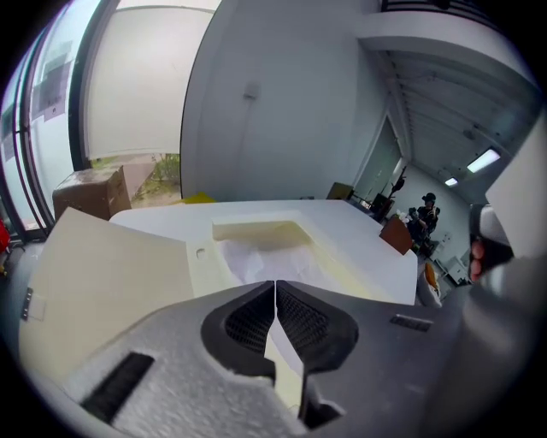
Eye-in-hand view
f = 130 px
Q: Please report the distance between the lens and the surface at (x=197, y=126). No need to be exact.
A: 59 centimeters
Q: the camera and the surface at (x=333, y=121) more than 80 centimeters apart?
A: yep
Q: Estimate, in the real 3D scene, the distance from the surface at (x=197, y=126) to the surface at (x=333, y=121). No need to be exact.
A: 117 centimeters
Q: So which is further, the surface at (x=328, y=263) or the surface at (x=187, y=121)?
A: the surface at (x=187, y=121)
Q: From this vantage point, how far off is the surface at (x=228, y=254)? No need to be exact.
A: 25 centimeters
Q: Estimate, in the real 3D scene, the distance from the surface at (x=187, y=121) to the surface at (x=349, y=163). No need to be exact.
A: 180 centimeters
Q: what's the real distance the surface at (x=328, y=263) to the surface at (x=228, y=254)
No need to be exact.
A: 21 centimeters
